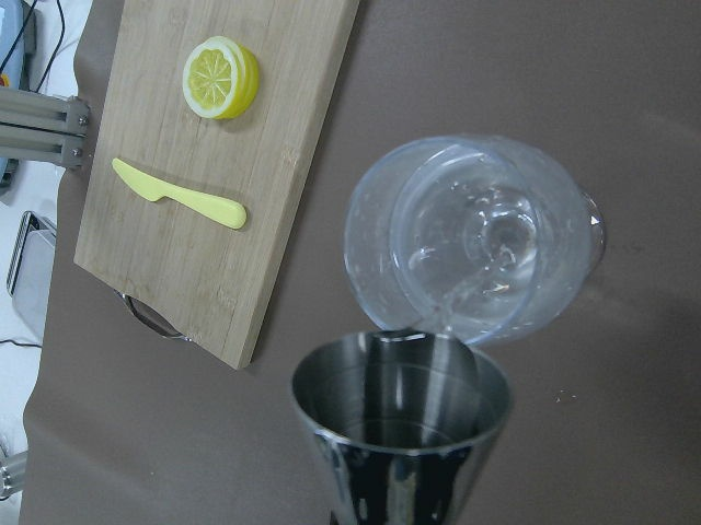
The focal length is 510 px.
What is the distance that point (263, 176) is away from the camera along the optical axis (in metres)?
0.403

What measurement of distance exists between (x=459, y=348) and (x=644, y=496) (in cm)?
22.3

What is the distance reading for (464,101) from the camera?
337 millimetres

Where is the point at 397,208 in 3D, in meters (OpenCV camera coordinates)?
(0.015, -0.018, 0.161)

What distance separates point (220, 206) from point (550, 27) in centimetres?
26.9

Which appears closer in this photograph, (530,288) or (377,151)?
(530,288)

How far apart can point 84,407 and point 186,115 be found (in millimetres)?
353

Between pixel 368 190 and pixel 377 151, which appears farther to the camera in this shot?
pixel 377 151

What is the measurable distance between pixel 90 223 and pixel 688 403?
52.1 centimetres

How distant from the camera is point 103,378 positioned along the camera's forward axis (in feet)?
1.798

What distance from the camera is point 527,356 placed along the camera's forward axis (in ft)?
1.078

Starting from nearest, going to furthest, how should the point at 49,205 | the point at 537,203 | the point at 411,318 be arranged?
the point at 537,203 < the point at 411,318 < the point at 49,205

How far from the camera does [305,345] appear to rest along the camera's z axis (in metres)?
0.415

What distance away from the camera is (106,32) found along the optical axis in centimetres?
50.0

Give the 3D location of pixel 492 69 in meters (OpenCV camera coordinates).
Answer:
(0.091, -0.126, 0.327)

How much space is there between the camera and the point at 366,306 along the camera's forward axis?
6.56 inches

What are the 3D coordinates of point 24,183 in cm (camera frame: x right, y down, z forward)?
(-49.9, -12.6, 77.6)

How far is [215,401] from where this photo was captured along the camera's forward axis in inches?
18.48

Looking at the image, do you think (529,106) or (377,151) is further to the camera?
(377,151)

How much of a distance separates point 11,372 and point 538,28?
0.920 meters

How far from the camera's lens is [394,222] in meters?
0.163

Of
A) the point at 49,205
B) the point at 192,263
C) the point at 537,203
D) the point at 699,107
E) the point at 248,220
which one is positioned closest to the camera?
the point at 537,203

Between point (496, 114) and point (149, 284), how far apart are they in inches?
13.38
